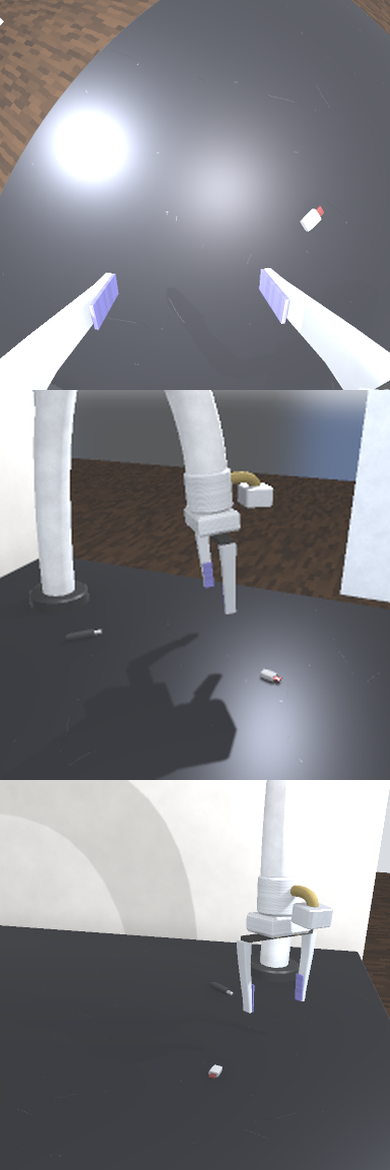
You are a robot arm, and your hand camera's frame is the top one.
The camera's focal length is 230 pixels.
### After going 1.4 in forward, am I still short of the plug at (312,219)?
yes

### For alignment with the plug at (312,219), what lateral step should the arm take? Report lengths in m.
From here, 0.108 m to the right.

